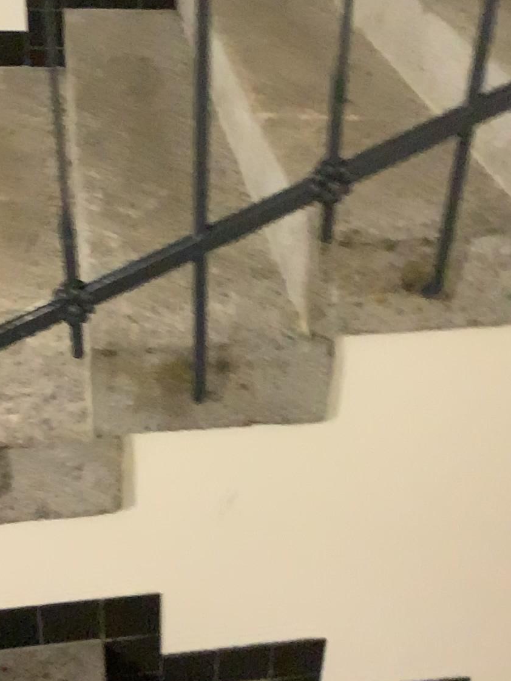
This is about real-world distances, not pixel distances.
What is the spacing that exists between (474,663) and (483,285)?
0.89 meters

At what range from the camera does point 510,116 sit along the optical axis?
1.37 m

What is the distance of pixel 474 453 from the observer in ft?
5.06

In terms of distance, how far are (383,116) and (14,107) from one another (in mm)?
1102

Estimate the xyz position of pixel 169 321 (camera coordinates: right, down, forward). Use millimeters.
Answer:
(-119, -26, 1331)

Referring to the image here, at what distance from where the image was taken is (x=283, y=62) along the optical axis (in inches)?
71.5

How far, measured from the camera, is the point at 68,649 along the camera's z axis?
1.62m

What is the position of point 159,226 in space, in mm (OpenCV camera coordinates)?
(-153, -184, 1538)

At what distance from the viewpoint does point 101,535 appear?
1501 mm

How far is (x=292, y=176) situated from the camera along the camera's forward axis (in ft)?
5.03

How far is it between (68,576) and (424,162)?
846 millimetres

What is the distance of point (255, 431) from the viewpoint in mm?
1429

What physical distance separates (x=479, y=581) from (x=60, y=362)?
0.84 meters

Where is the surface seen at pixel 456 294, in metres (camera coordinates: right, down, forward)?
(0.27, -0.06, 1.31)

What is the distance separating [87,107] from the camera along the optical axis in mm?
1992

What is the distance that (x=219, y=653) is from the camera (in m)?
1.72
